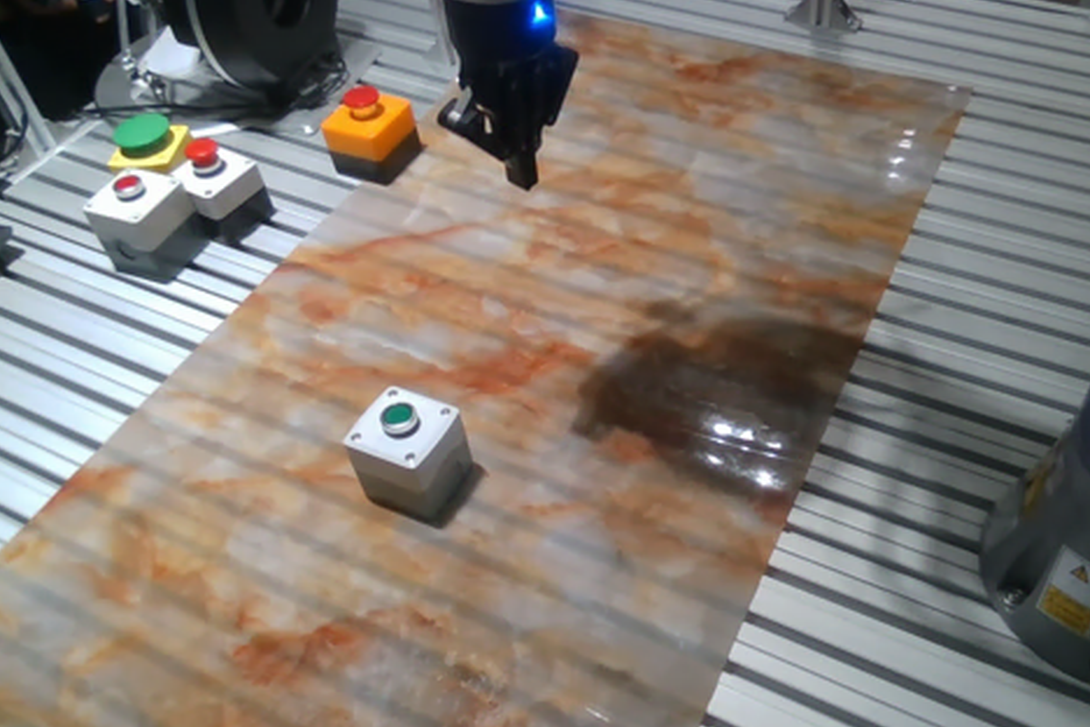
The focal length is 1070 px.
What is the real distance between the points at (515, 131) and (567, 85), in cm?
6.2
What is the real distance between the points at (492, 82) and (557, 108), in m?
0.080
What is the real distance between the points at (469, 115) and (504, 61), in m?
0.050
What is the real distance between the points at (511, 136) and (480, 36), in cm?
9.3
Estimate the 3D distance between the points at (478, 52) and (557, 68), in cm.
9.7
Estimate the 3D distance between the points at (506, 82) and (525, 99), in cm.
3.2
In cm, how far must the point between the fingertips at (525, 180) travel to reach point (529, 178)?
1.4
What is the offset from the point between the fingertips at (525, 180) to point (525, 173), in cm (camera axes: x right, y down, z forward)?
0.3, -0.1, -2.1
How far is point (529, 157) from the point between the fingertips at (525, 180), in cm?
2.3
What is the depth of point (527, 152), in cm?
82.7
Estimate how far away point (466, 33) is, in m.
0.714
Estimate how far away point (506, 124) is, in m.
0.783
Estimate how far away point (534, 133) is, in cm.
80.9
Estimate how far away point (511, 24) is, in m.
0.703
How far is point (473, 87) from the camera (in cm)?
73.9
